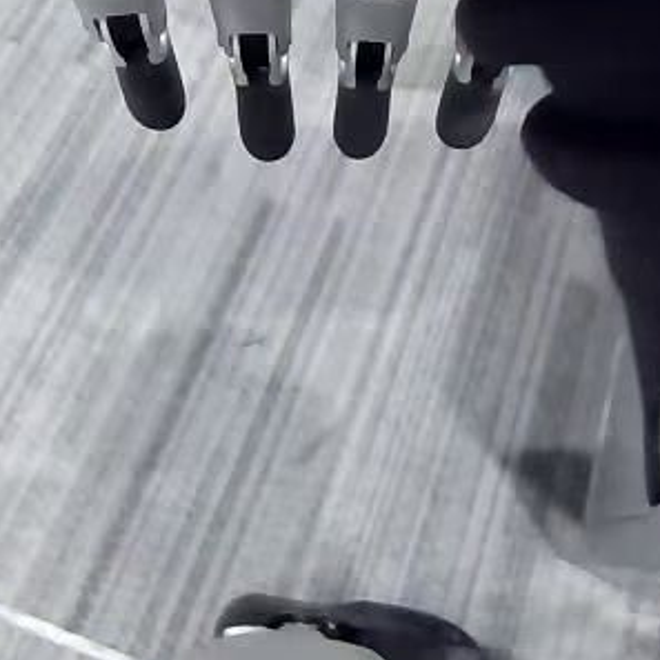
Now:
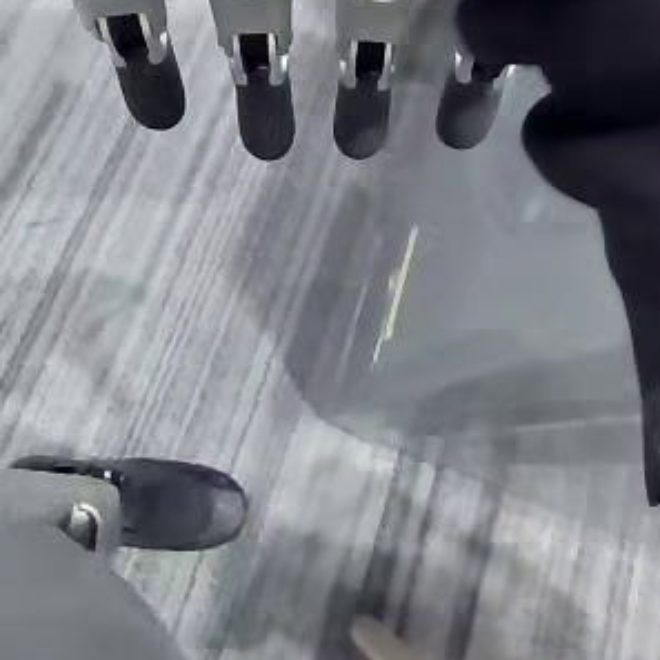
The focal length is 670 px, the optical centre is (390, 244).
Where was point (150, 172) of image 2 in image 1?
[354, 282]
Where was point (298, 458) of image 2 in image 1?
[541, 608]
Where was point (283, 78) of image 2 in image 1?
on the gripper
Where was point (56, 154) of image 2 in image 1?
[263, 270]
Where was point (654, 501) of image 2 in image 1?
on the gripper
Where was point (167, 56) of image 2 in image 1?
on the gripper
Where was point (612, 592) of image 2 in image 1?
out of view
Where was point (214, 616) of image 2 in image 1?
out of view
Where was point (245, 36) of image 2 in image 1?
on the gripper
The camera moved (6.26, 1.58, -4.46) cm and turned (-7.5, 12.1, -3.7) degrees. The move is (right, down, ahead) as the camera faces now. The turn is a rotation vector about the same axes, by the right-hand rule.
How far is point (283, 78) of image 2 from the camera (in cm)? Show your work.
In image 1: it moves with the camera, so can't triangulate
Estimated depth ≈ 17.1 cm
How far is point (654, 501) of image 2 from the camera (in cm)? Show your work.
In image 1: it moves with the camera, so can't triangulate
Estimated depth ≈ 8.2 cm
